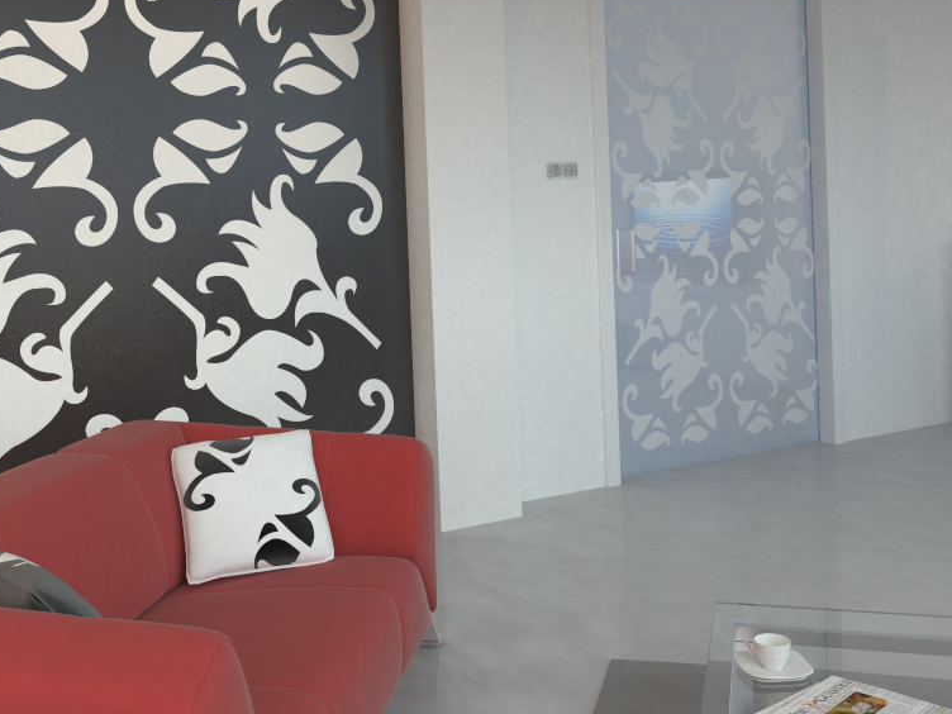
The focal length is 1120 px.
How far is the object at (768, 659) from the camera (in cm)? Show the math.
Edge pixels: (735, 650), (813, 671)
Actual span ≈ 18.0 cm
Span in pixels = √((813 - 735)² + (671 - 650)²) = 81 px
Distance = focal length × actual span / span in pixels = 1120 × 18.0 / 81 = 248.9 cm
